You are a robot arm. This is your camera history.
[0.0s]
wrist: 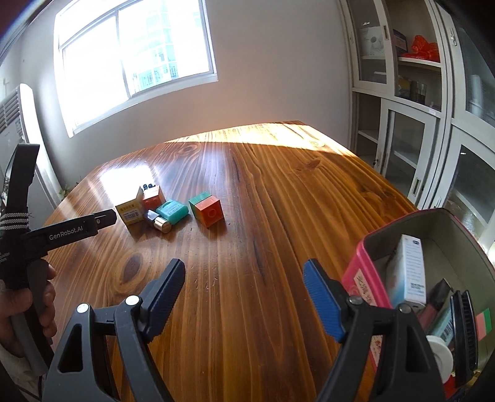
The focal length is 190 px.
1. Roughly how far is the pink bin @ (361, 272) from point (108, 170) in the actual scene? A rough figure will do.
Around 814 millimeters.
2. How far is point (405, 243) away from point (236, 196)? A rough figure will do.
Best guess: 253 millimeters.
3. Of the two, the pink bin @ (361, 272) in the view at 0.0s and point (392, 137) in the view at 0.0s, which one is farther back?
The more distant is point (392, 137) in the view at 0.0s.
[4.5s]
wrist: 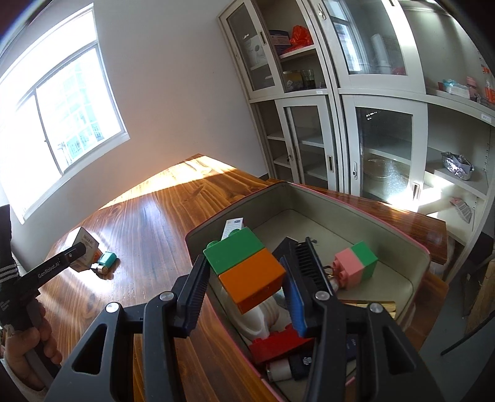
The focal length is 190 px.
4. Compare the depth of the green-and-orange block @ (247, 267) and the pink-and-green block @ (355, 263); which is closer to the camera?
It's the green-and-orange block.
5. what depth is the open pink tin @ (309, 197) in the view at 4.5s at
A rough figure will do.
Around 262 millimeters.
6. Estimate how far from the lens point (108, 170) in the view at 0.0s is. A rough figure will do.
Estimated at 602 millimeters.
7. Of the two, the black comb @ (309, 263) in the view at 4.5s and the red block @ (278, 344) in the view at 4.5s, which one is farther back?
The black comb is further away.
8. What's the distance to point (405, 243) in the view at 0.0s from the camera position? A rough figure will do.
130 millimeters.
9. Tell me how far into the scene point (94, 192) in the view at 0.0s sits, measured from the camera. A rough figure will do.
About 457 millimeters from the camera.
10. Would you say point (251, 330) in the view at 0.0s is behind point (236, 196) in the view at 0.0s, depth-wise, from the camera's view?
no
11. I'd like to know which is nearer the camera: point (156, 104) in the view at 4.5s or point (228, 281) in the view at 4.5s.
The closer one is point (228, 281) in the view at 4.5s.
